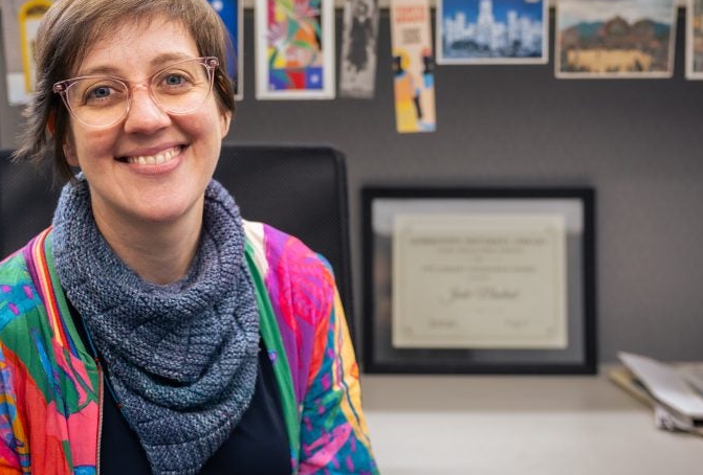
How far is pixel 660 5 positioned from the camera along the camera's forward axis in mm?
1235

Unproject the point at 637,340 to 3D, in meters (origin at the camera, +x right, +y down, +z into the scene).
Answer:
(0.50, 0.18, 1.54)

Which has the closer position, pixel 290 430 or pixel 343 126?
pixel 290 430

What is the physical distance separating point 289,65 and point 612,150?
0.60 m

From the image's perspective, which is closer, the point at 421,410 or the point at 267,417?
the point at 267,417

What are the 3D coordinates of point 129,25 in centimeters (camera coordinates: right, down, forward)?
(-20, -19, 78)

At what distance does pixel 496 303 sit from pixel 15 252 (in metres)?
0.81

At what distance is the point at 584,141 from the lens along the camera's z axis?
149cm

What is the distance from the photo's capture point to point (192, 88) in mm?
822

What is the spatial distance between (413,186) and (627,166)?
0.37 m

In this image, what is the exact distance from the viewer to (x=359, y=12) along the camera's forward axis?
1246 mm

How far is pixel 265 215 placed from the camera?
1027mm

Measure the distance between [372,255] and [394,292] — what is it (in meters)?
0.07

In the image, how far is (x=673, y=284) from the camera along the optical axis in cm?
153

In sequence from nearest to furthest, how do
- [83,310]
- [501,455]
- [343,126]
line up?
[83,310]
[501,455]
[343,126]

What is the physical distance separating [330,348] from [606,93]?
0.81 m

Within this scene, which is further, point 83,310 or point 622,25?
point 622,25

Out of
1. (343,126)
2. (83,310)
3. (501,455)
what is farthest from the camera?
(343,126)

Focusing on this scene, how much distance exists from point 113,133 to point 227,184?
248mm

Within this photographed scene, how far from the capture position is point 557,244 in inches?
58.3

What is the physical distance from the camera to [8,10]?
1.22 meters

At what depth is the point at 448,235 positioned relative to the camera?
1.48 m

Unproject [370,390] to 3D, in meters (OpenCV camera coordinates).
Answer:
(0.03, 0.25, 1.39)
